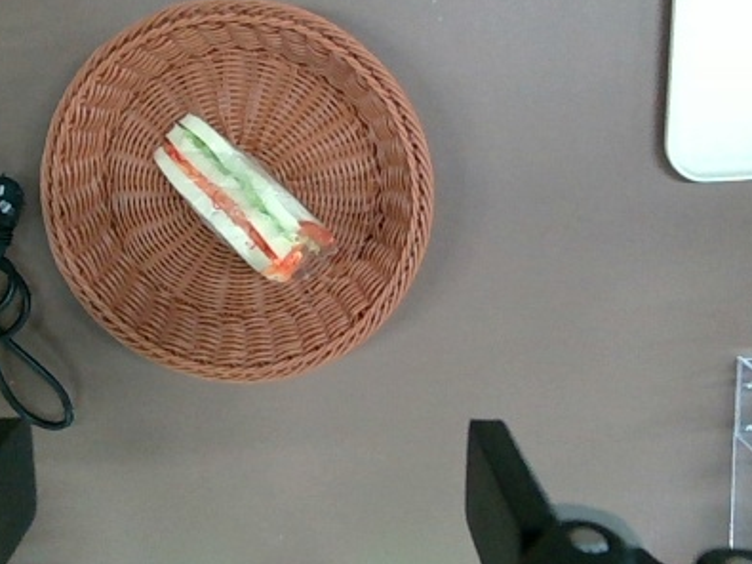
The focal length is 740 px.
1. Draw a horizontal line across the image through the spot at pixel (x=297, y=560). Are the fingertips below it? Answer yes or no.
No.
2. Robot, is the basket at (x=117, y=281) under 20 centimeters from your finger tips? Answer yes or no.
no
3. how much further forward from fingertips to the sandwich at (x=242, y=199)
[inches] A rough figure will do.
Looks like 14 inches.
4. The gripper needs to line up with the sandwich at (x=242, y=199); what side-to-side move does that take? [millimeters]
33 millimeters to the left or so.
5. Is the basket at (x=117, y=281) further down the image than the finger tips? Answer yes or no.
No.
